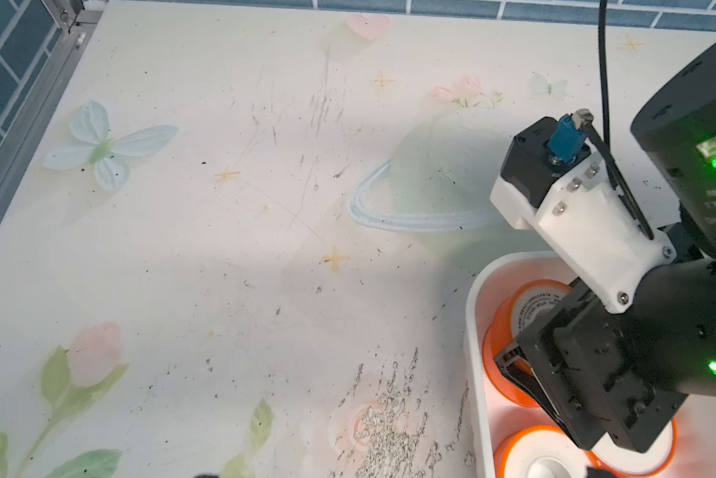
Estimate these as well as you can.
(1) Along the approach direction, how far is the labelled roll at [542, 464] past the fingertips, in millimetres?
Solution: 127
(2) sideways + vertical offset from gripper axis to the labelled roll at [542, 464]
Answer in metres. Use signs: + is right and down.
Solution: 0.098, 0.169
